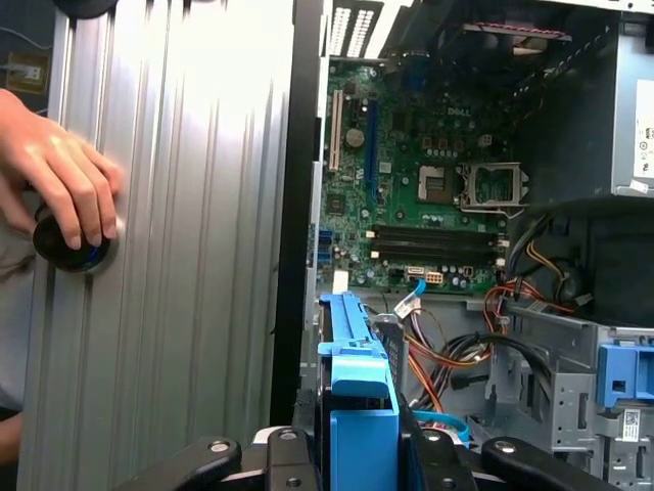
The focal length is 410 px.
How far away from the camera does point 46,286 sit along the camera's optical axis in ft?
1.42

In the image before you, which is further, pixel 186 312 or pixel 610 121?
pixel 186 312

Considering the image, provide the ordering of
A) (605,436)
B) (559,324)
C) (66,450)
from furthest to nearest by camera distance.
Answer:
(66,450) → (559,324) → (605,436)

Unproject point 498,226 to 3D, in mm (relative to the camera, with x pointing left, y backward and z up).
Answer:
(-195, -460, 28)

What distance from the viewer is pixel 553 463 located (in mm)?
97

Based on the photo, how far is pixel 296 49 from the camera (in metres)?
0.28

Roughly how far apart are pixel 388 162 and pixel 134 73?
0.981ft

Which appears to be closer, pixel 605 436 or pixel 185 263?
pixel 605 436

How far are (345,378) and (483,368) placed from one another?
1.324 feet

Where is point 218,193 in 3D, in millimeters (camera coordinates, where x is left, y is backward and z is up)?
(122, -451, 64)

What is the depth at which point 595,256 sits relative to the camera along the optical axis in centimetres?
46.4

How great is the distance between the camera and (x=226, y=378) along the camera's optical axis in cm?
45.0

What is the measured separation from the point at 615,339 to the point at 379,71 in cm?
34.6

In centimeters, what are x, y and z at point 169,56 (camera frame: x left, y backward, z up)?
(17.6, -44.7, 21.7)

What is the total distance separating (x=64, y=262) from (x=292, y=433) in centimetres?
38.0

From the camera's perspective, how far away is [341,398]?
12.4 cm

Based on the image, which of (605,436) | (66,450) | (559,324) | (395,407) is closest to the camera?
(395,407)

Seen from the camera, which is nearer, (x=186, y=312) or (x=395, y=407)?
(x=395, y=407)

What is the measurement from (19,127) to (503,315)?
529mm

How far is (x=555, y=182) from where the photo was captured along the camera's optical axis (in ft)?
1.28

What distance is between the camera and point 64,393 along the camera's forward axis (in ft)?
1.41

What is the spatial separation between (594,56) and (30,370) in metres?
0.63

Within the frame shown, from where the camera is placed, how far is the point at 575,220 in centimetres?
47.6
